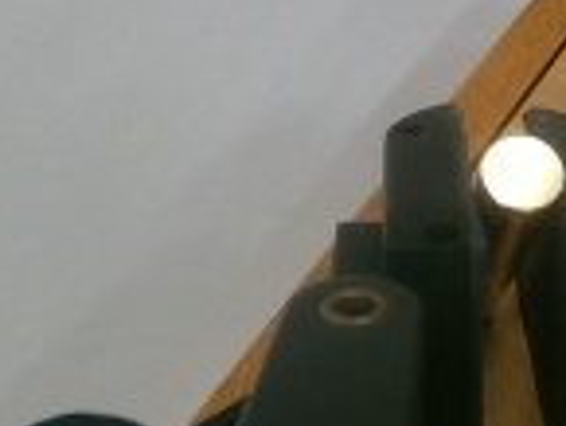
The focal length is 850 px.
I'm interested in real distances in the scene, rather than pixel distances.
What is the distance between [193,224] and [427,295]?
2.66 inches

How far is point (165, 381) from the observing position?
129 millimetres

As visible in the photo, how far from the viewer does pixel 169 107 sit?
0.491 ft

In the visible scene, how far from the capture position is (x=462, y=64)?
0.153 meters

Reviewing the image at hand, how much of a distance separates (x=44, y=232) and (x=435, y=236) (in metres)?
0.077

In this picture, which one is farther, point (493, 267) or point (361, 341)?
point (493, 267)

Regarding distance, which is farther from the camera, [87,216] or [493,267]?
[87,216]

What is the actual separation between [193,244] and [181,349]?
0.68 inches

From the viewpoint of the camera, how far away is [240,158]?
0.145 metres

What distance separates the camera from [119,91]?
15.1 centimetres

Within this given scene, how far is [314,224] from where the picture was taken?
140mm

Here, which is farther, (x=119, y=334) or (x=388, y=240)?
(x=119, y=334)

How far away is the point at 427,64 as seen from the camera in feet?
0.502

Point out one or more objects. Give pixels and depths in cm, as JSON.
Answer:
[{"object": "brass pin", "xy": [517, 177], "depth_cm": 8.8}]

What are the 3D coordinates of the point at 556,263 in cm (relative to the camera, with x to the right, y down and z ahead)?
(2.7, 0.5, 8.0)

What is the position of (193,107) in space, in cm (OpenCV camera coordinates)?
(-1.5, -1.8, 14.9)

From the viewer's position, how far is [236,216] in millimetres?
141

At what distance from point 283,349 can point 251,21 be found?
9.9 cm
